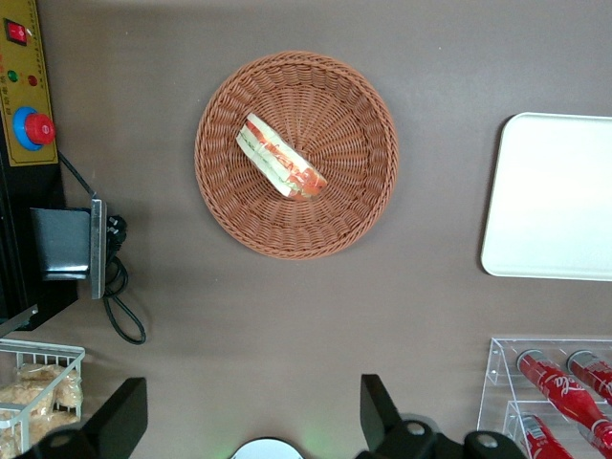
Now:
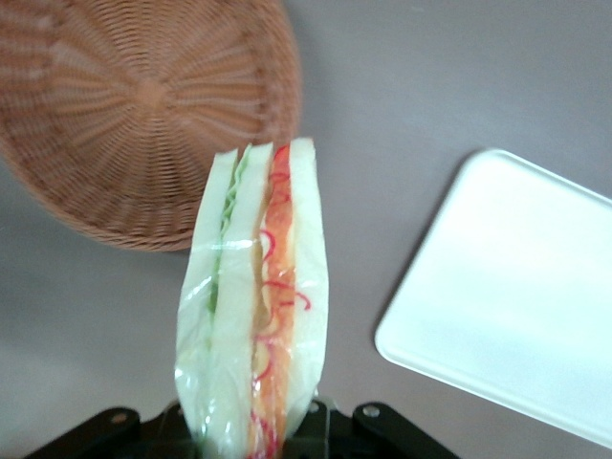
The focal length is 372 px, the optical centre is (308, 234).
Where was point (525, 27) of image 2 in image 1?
[512, 33]
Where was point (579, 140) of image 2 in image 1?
[572, 87]
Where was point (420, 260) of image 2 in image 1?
[494, 201]
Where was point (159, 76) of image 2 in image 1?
[300, 146]
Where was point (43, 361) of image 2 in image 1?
[265, 358]
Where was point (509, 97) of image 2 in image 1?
[516, 78]
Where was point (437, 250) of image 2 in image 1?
[503, 190]
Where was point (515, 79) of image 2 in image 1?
[517, 66]
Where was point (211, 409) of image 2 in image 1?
moved
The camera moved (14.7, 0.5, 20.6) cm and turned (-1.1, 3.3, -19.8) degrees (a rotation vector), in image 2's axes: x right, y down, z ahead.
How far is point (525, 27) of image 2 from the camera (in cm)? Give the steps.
Same point in image 1: (512, 33)
Lens distortion: small
With the camera's turn undone = (512, 33) rotated by (1.1, -3.3, 19.8) degrees = (542, 107)
Parallax in y = 107 - 27 = 80 px
Pixels from centre = 107 - 234 = -127 px
Depth = (focal length * move down - pixels from centre * move ahead) / parallax = (372 * 0.5 - (-127) * 20.6) / 80 = (186 - (-2616.2)) / 80 = 2802.2 / 80 = 35.0 cm
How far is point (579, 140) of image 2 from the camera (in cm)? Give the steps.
Same point in image 1: (572, 87)
Lens distortion: small
With the camera's turn undone = (572, 87) rotated by (1.1, -3.3, 19.8) degrees = (576, 176)
Parallax in y = 176 - 140 = 36 px
Pixels from centre = 176 - 234 = -58 px
Depth = (focal length * move down - pixels from centre * move ahead) / parallax = (372 * 0.5 - (-58) * 20.6) / 36 = (186 - (-1194.8)) / 36 = 1380.8 / 36 = 38.4 cm
